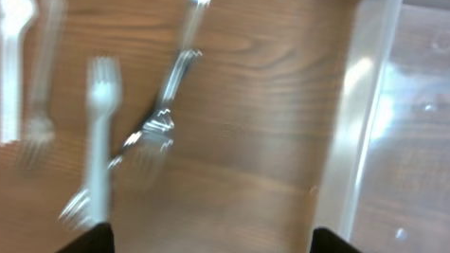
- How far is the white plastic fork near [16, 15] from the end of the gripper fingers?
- About 315 mm from the white plastic fork near [16, 15].
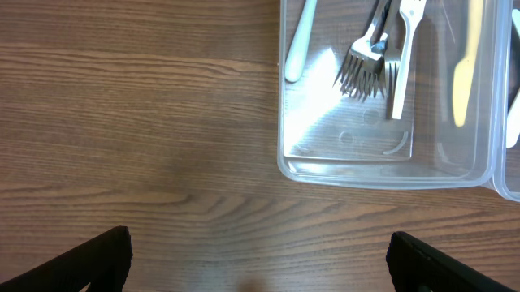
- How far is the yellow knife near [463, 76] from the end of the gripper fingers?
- About 344 mm from the yellow knife near [463, 76].
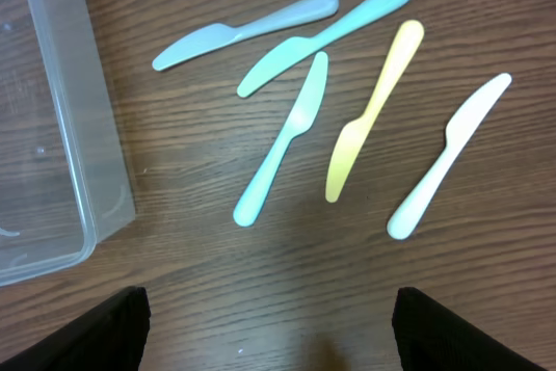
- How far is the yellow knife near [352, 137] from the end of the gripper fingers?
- About 233 mm from the yellow knife near [352, 137].
